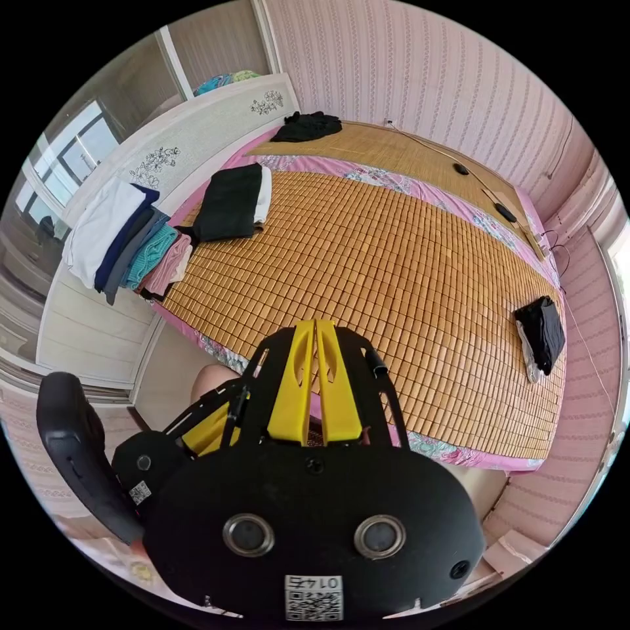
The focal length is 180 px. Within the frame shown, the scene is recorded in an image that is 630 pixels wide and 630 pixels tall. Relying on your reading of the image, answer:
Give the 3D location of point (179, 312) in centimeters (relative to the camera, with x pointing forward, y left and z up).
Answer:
(54.2, 47.8, 3.1)

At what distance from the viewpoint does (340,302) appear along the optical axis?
0.50 metres

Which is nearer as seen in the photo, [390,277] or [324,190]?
[390,277]

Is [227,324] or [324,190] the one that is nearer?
[227,324]

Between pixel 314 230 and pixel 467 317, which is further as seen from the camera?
pixel 314 230

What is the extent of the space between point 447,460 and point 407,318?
436 millimetres

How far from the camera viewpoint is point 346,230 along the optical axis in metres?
0.59

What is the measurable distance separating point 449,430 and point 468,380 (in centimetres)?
15.1

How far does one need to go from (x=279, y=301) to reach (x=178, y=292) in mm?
410

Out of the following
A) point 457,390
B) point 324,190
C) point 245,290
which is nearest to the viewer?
point 457,390

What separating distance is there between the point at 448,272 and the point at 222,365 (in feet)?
2.55

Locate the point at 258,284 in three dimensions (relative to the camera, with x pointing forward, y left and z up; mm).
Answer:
(543, 174, 112)

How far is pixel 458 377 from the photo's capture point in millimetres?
406

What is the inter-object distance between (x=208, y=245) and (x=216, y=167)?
771 millimetres

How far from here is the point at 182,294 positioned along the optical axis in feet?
1.84

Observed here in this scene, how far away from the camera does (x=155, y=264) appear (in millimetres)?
460

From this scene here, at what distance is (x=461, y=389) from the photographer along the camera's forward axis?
395 millimetres

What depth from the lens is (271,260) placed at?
56.9 cm

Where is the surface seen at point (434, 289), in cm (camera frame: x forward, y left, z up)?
(49.6, -37.2, 9.9)

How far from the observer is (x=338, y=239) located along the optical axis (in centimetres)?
57.8

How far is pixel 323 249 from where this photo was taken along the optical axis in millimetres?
568

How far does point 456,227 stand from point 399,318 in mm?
536

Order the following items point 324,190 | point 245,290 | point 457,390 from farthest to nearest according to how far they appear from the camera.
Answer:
point 324,190 > point 245,290 > point 457,390
